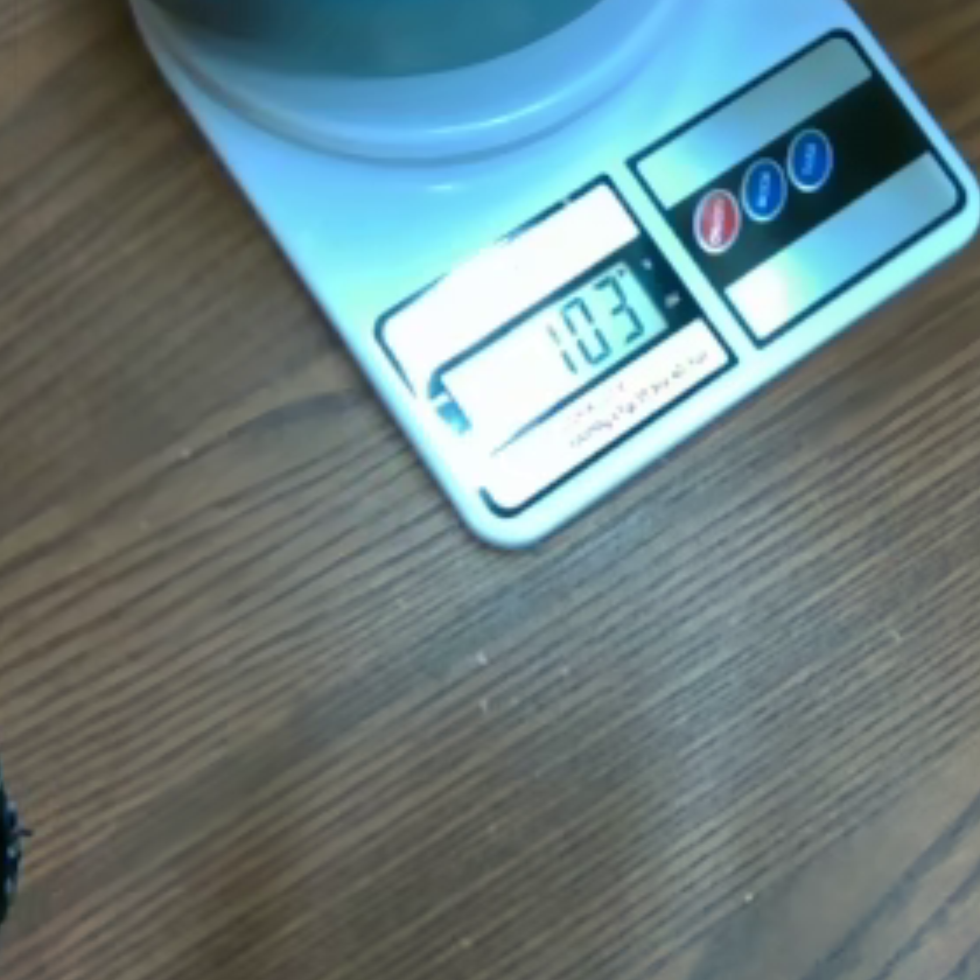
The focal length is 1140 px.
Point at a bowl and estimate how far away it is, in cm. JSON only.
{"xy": [418, 22], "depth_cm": 21.3}
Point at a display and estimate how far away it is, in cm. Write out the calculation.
Pixel: (582, 334)
Edges: (467, 411), (648, 291)
Apparent span = √((648 - 467)² + (411 - 291)²) = 217 px
Actual span ≈ 5.1 cm
Depth = focal length × actual span / apparent span = 1140 × 5.1 / 217 = 26.8 cm
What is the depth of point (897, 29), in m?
0.310
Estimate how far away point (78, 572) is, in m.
0.269
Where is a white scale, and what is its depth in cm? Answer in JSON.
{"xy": [589, 222], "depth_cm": 27.1}
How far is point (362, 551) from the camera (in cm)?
27.1
